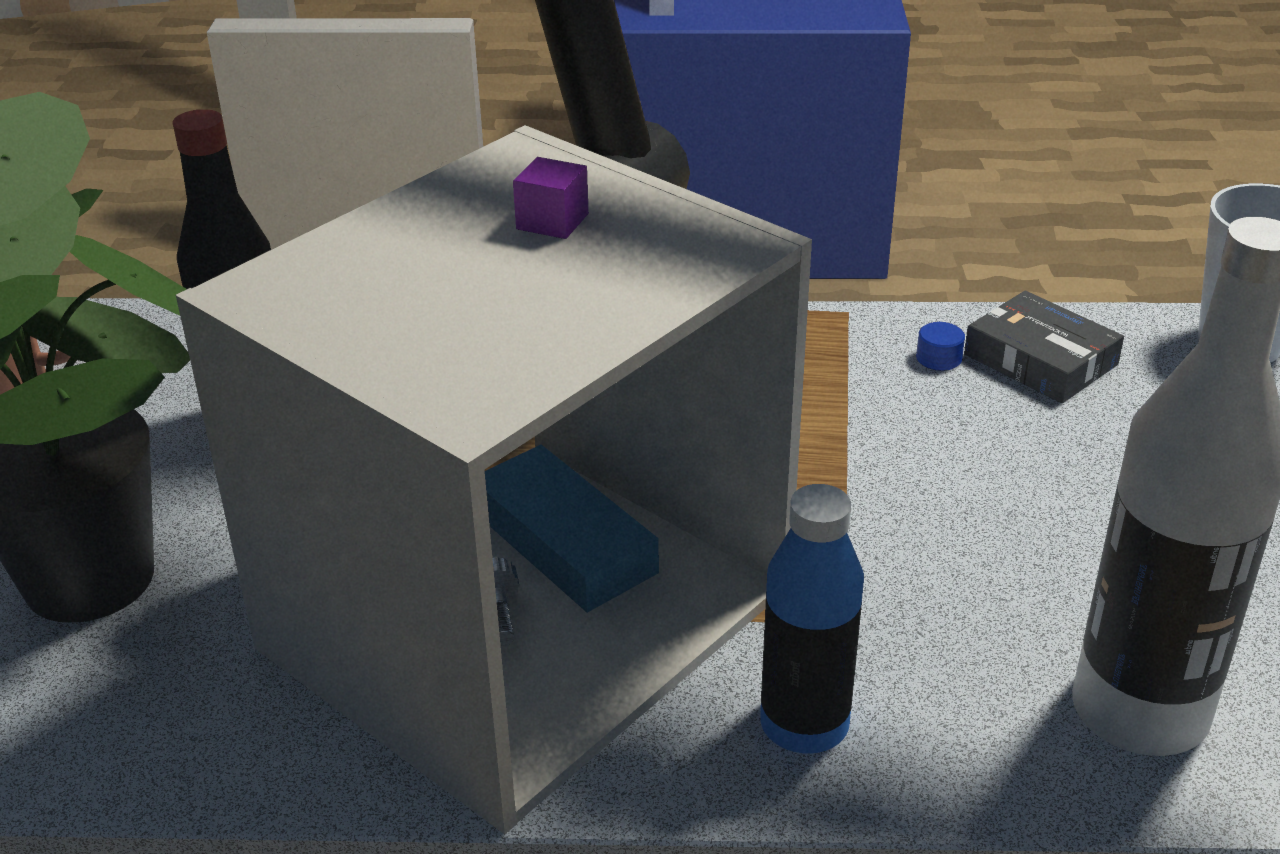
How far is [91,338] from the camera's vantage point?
2.919 ft

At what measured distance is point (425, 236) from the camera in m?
0.814

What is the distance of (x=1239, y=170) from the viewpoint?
302.4 centimetres

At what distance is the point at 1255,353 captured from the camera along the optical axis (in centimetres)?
71.2

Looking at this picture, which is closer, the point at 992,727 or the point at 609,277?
the point at 609,277

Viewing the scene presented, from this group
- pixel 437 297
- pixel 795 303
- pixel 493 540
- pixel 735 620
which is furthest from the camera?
pixel 493 540

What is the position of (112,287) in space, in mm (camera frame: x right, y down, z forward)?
(-923, -244, 2728)

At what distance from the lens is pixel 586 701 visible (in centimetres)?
86.7

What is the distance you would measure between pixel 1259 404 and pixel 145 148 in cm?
281.0

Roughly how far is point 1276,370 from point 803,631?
528mm

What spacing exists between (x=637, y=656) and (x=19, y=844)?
0.344 metres

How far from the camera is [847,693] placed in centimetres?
83.2

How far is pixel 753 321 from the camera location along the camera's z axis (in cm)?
85.1

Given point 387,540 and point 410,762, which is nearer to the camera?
point 387,540

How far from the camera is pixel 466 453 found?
0.664 m

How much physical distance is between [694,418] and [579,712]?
0.612 feet

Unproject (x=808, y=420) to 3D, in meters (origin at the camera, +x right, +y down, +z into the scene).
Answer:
(0.118, -0.005, 1.089)
